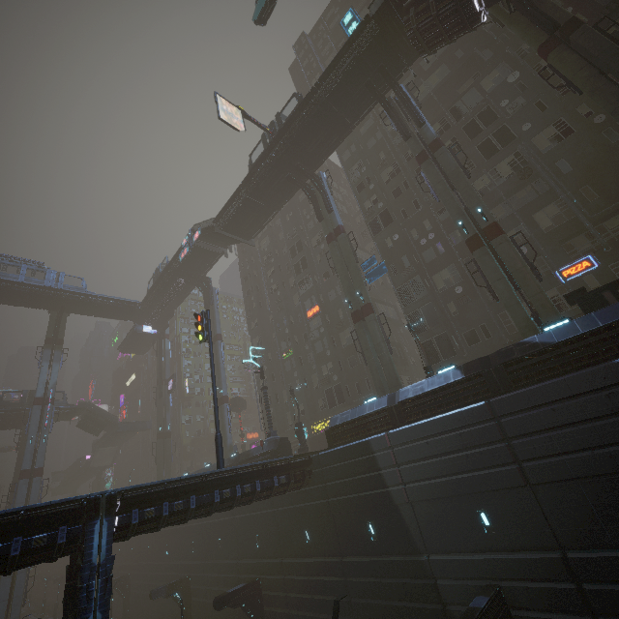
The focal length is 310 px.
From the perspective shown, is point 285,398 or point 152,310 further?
point 152,310

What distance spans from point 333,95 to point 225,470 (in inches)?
1175

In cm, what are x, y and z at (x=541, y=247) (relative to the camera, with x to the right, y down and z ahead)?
(1754, -472, 2344)

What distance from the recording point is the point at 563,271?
22484mm

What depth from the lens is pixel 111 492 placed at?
13914mm

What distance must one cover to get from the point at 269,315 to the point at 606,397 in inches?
1589

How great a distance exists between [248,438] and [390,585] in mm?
60113

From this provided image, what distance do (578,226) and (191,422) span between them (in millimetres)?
69125

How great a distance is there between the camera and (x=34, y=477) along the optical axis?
38375 mm

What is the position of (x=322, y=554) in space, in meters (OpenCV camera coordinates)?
(0.85, 15.96, 20.14)

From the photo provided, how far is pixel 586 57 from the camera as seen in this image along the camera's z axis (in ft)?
61.2

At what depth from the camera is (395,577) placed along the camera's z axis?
1658 centimetres

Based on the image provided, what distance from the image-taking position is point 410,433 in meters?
17.1

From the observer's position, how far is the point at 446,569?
14742mm

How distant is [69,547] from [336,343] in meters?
27.9

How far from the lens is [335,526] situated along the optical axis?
19.9 m

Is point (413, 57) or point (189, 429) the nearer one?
point (413, 57)

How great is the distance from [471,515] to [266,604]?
705 inches

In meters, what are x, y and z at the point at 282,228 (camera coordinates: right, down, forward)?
(-4.03, -12.25, 46.94)

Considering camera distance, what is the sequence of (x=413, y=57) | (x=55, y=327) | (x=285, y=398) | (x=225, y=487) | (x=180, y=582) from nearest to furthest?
(x=225, y=487) < (x=413, y=57) < (x=180, y=582) < (x=285, y=398) < (x=55, y=327)

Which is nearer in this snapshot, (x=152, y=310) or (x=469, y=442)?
(x=469, y=442)

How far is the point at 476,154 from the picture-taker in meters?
28.8

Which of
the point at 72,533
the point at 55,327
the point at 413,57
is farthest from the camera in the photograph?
the point at 55,327
